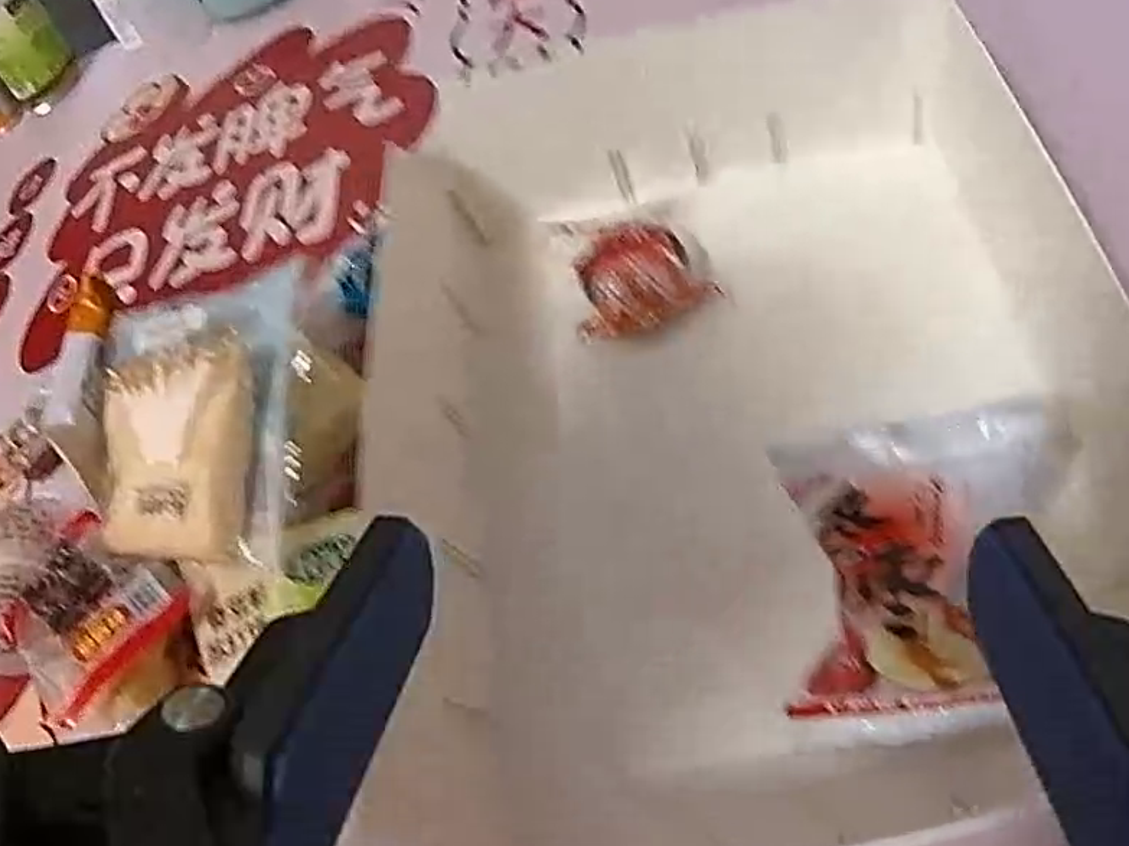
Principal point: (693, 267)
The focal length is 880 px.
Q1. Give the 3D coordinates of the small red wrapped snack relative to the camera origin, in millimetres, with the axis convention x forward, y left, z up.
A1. [364, 24, 6]

